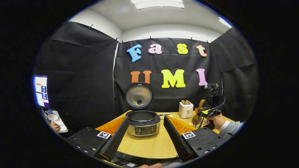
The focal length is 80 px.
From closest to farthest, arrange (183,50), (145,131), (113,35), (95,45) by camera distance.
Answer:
(145,131)
(95,45)
(183,50)
(113,35)

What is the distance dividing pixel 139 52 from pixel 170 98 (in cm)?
91.2

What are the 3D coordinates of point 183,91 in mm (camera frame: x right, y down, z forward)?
(473, 115, 942)

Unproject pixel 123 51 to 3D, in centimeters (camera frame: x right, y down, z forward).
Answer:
(-44.6, -66.3, 115.2)

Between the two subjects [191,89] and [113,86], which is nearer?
[191,89]

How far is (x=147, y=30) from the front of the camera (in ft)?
4.266

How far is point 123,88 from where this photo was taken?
107.3 cm

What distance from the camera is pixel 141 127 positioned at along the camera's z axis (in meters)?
0.334

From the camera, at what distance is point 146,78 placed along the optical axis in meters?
1.042

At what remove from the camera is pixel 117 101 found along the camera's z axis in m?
1.079

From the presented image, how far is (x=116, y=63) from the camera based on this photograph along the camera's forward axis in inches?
44.42

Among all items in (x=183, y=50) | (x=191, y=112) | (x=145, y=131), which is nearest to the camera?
(x=145, y=131)

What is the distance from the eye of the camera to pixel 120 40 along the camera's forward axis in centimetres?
128.3

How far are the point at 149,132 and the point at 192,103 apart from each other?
2.603 feet

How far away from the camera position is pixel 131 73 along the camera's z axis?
1.085 meters

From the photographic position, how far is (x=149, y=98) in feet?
1.841

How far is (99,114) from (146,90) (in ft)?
2.721

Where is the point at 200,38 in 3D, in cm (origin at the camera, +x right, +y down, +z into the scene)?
(99.6, -100.1, 90.1)

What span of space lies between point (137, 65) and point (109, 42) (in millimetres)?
702

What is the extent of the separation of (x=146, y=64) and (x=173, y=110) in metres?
0.861

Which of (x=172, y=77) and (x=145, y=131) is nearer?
(x=145, y=131)

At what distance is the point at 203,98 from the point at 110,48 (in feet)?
5.501

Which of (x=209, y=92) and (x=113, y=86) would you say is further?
(x=113, y=86)
